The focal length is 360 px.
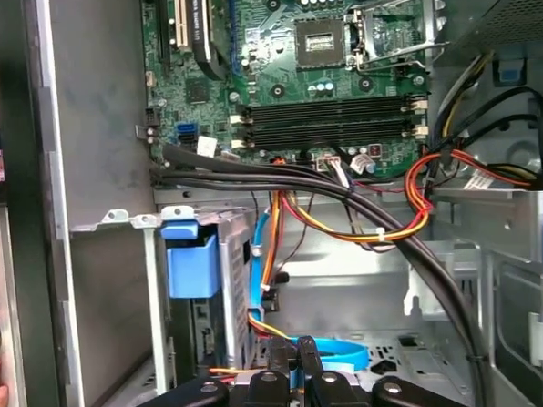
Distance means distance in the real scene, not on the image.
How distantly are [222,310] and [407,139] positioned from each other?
211 millimetres

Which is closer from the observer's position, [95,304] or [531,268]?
[531,268]

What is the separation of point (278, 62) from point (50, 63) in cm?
18.6

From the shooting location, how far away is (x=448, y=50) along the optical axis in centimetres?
27.5

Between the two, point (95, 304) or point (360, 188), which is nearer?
point (95, 304)

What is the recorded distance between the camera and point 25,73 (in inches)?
6.82

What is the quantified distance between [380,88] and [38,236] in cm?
26.9

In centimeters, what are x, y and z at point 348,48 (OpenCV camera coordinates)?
(6.5, -13.1, 30.6)

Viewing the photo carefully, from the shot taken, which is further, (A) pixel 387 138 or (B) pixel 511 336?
(A) pixel 387 138

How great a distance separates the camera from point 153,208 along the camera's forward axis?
339mm

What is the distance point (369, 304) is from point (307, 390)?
231 mm

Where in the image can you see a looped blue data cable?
(333, 351)

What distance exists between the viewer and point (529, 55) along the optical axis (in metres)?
0.29

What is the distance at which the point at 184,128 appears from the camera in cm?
31.9

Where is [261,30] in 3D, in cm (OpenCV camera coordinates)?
(-0.8, -15.1, 31.5)

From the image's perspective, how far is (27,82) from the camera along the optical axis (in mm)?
173

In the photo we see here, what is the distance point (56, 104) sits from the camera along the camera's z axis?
17.9 centimetres

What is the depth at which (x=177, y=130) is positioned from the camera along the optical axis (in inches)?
12.56
